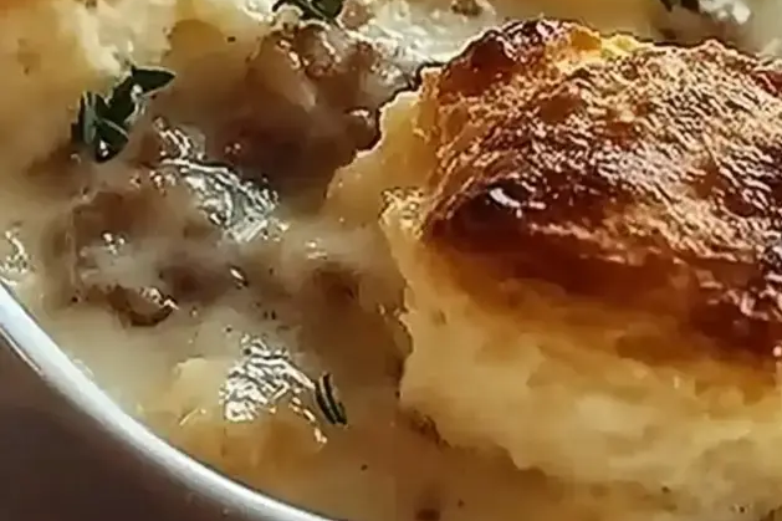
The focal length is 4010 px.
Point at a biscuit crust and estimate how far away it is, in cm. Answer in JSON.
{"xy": [668, 188], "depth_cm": 42.0}
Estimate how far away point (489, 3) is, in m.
0.487
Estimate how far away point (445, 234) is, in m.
0.417
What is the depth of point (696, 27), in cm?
48.4
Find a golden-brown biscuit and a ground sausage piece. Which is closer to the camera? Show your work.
Golden-brown biscuit: pixel (674, 270), depth ≈ 41.0 cm
Ground sausage piece: pixel (310, 98), depth ≈ 47.1 cm
Comparison: 41.0 < 47.1
Closer: golden-brown biscuit
